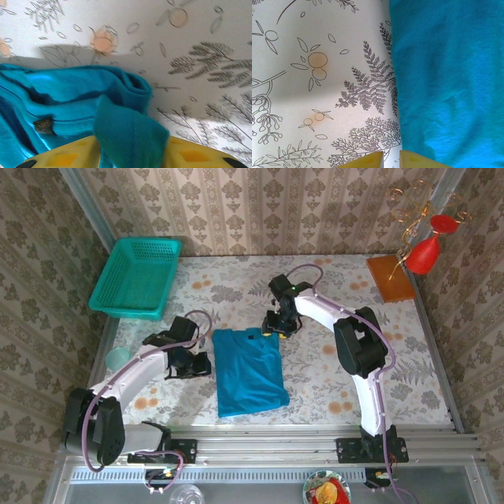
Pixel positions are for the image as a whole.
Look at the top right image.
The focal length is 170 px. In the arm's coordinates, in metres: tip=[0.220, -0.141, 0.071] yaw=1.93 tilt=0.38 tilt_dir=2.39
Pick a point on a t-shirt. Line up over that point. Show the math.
T-shirt: at (458, 78)
Spot straight below the gripper: (367, 118)
Gap right in the image ~ 0.075 m
Gap up in the image ~ 0.031 m
Image right, in the arm's axes = (cos(yaw), sin(yaw)) = (cos(1.93), sin(1.93)) = (-0.352, 0.936)
Image up, in the arm's axes = (-sin(yaw), cos(yaw)) = (-0.936, -0.352)
Move = gap right * image right + gap up * image up = 0.075 * (-0.352, 0.936) + 0.031 * (-0.936, -0.352) = (-0.055, 0.059) m
Target = tip + move = (0.220, -0.141) + (-0.055, 0.059) = (0.165, -0.082) m
Length of the move = sqrt((-0.055)**2 + 0.059**2) = 0.081 m
Lined up before the move (within 0.02 m)? 0.081 >= 0.02, so no
